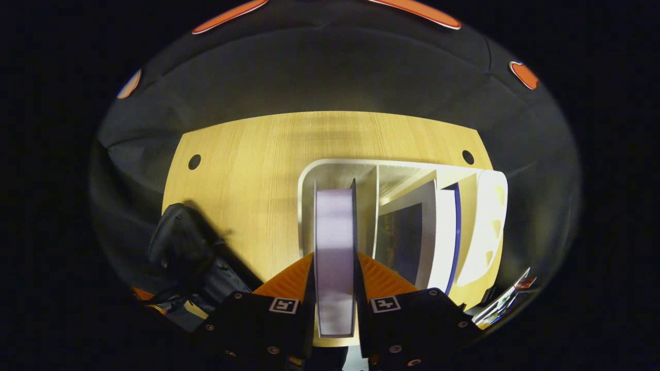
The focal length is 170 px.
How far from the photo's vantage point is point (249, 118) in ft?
1.38

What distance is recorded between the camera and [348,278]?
11.9 centimetres

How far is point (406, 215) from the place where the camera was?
172 mm

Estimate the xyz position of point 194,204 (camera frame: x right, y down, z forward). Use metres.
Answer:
(-0.401, 0.046, 0.354)

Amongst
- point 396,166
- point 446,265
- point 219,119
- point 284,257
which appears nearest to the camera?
point 446,265

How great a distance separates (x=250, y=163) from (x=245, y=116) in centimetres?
17.8

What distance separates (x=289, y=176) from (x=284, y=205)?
2.99 inches

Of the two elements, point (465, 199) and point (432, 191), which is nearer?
point (432, 191)

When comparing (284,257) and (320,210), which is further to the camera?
(284,257)

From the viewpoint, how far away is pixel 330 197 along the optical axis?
0.473ft

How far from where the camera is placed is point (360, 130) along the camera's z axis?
396mm

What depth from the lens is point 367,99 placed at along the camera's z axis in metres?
0.34

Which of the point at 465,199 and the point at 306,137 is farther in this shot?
the point at 306,137

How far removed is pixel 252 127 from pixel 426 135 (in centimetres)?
50.2

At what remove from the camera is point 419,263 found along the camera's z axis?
0.12 metres

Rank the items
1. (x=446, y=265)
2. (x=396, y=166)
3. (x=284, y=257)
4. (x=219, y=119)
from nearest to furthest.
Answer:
1. (x=446, y=265)
2. (x=396, y=166)
3. (x=284, y=257)
4. (x=219, y=119)

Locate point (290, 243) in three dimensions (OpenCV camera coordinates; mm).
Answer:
(-90, 131, 331)

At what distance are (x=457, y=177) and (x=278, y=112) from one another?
464mm

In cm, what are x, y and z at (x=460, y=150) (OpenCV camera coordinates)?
(40.0, -14.0, 38.5)

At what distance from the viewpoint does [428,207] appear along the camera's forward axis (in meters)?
0.12

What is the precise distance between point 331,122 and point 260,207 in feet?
0.98

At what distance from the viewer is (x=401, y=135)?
39.2 centimetres

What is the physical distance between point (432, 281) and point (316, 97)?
43.4cm
